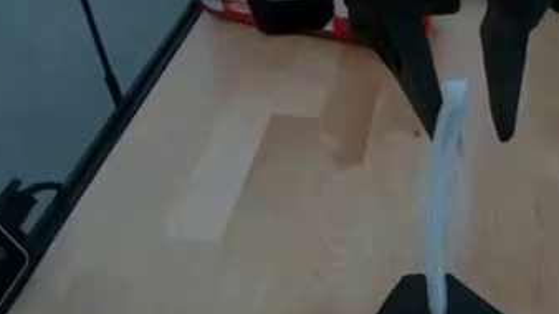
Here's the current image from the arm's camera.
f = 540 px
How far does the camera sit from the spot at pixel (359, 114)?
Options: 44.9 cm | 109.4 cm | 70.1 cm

44.9 cm

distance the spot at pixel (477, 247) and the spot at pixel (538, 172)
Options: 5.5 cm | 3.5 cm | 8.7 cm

8.7 cm

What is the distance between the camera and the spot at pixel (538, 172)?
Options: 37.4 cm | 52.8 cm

37.4 cm

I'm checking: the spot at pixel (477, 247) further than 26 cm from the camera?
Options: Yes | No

Yes

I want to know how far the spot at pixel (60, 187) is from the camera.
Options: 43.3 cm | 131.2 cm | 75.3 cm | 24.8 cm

43.3 cm

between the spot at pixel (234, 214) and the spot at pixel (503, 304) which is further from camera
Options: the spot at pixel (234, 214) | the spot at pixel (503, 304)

the spot at pixel (234, 214)

